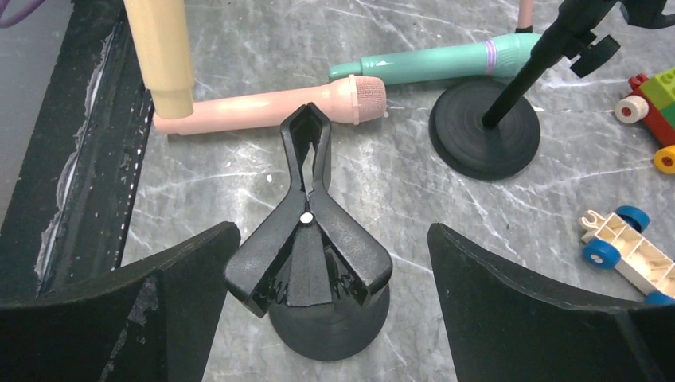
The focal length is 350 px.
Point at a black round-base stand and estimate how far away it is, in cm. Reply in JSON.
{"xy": [488, 153], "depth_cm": 34.3}
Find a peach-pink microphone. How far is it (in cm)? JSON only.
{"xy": [350, 99], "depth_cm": 33.2}
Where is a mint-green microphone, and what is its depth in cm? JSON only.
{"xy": [495, 57], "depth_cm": 36.0}
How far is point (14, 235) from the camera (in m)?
0.326
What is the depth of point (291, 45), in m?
0.406
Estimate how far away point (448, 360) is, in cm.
29.9
